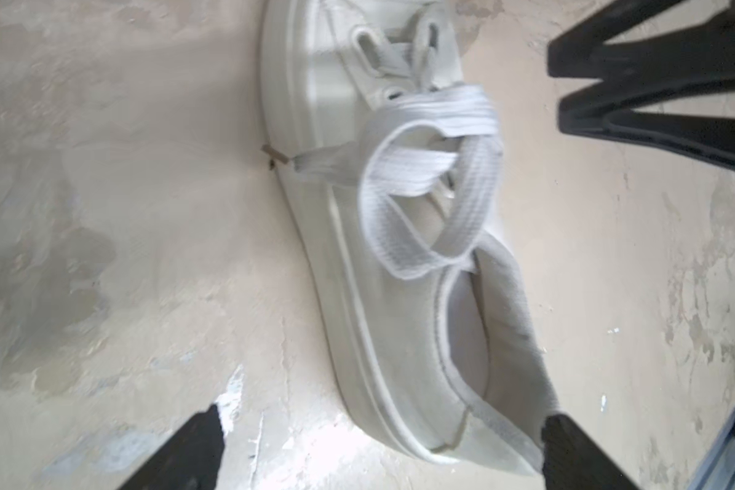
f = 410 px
**Question:** Along the approach direction, how far must the gripper still advance to reach the sneaker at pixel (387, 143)?
Options: 11.8cm | 6.1cm
**Answer:** 6.1cm

**Question:** hand lined up w/ the sneaker to within 2cm?
Options: Yes | No
**Answer:** No

